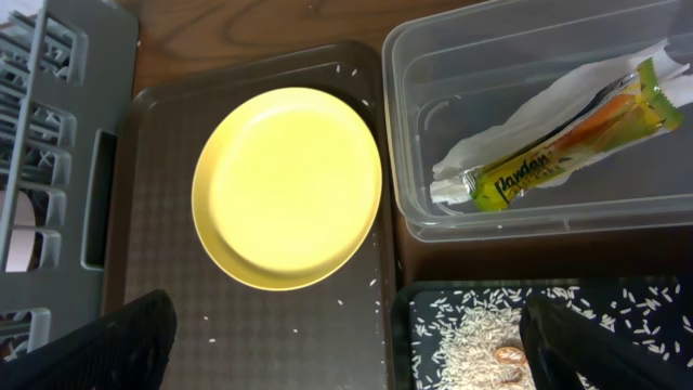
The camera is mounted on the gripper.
To bring the plate at pixel (287, 182) over to the dish rack at pixel (68, 47), does the robot need to move it down or up in the image?
up
Which is it in the photo: is the dish rack at pixel (68, 47) to the left or to the right of the plate at pixel (287, 182)?
left
